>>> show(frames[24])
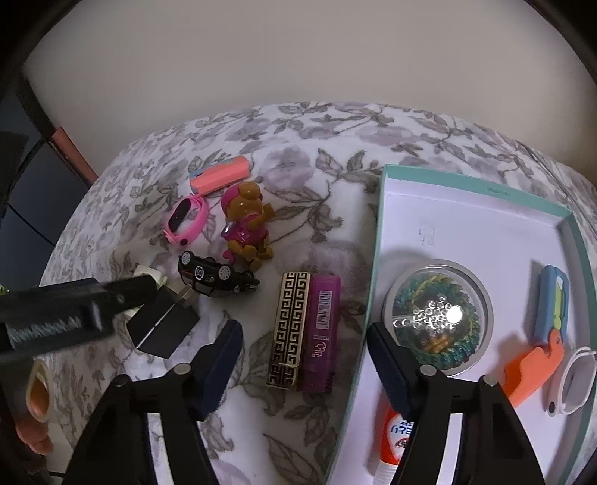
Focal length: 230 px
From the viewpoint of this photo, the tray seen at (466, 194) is 16.2 centimeters away.
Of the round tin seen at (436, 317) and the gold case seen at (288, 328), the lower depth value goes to the round tin.
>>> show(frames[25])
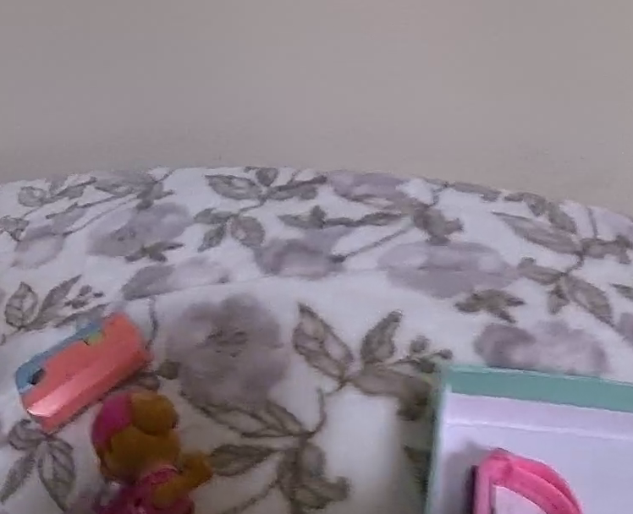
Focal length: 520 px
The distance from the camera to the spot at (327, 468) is 20.1 centimeters.
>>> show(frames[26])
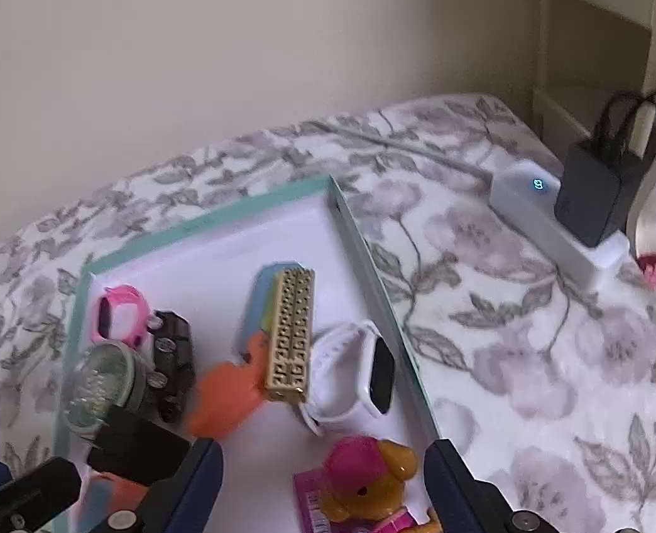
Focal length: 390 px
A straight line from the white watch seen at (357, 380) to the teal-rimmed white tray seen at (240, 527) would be 10.3 centimeters long.
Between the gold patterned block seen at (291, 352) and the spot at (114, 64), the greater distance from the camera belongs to the spot at (114, 64).
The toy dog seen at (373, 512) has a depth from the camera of 14.0 centimeters.
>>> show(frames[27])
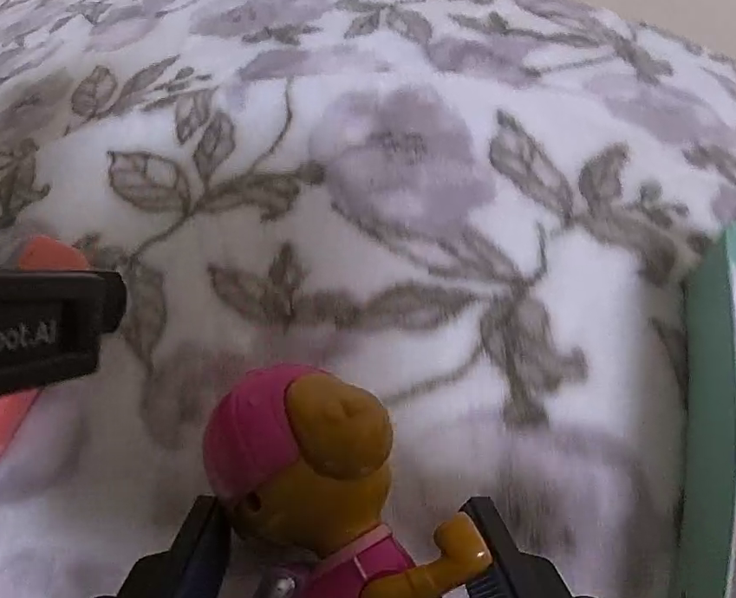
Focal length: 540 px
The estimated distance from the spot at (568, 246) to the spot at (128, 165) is 16.8 centimeters.
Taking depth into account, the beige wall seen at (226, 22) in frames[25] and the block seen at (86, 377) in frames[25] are 28.3 centimeters apart.
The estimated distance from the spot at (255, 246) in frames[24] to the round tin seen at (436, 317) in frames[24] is 14.4 centimeters.
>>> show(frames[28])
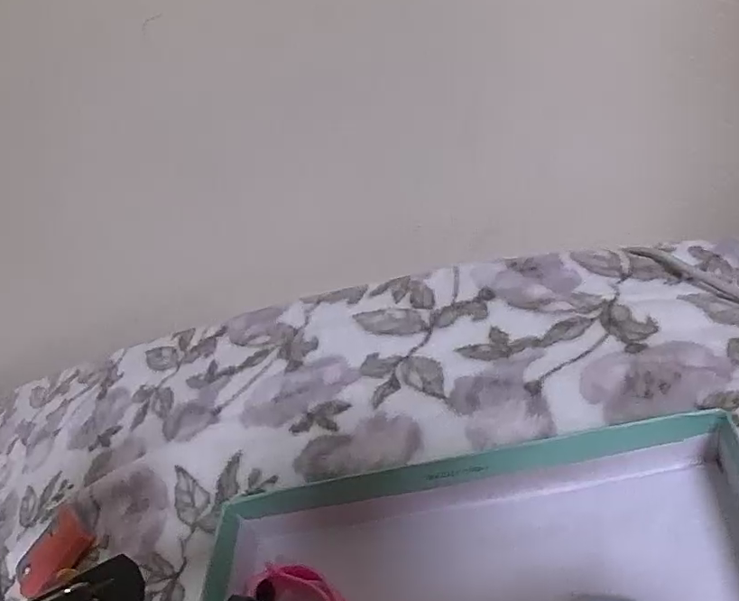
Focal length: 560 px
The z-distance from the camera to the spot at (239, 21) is 34.3 centimeters.
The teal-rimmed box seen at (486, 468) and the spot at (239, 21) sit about 32.7 centimeters from each other.
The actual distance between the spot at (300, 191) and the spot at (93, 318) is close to 27.5 centimeters.
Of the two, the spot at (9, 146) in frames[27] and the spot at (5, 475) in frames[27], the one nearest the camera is the spot at (5, 475) in frames[27].
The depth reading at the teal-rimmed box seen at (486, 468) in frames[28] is 22.1 centimeters.
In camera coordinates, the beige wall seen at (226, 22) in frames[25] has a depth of 37.0 centimeters.
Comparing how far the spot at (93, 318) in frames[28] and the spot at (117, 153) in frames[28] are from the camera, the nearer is the spot at (117, 153) in frames[28].
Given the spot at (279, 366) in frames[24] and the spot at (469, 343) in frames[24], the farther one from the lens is the spot at (279, 366) in frames[24].
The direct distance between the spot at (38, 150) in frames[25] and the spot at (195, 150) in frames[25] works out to 18.4 centimeters.
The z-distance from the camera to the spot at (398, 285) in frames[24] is 12.1 centimeters.
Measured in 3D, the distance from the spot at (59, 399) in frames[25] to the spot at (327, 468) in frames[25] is 13.3 centimeters.
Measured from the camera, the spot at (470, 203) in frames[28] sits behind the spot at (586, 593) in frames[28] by 20.6 centimeters.
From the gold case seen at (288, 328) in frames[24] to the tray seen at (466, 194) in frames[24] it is 18.9 centimeters.
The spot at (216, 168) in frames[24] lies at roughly 22.9 centimeters from the camera.
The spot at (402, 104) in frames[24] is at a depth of 27.7 centimeters.
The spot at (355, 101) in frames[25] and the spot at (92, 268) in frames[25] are 22.4 centimeters apart.
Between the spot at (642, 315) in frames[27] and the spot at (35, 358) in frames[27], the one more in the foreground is the spot at (35, 358) in frames[27].
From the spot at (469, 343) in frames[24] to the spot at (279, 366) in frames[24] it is 11.5 centimeters.
